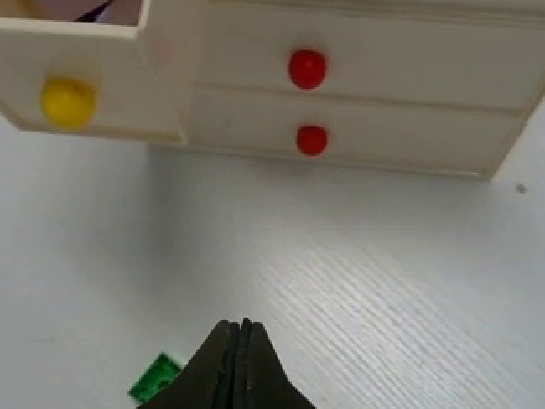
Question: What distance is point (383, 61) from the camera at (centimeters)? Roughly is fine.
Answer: 32

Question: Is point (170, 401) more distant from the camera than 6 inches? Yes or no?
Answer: no

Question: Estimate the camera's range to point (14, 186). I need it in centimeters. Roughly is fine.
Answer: 45

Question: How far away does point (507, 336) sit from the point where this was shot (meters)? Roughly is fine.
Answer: 0.39

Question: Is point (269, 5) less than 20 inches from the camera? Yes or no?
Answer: yes

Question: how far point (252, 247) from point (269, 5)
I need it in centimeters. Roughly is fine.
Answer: 17

